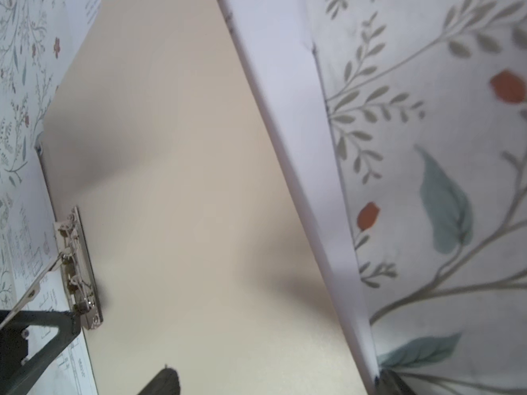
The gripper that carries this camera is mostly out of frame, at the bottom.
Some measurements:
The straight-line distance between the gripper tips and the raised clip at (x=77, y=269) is 221 millimetres.
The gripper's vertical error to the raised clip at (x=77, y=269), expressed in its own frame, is 43 millimetres down.
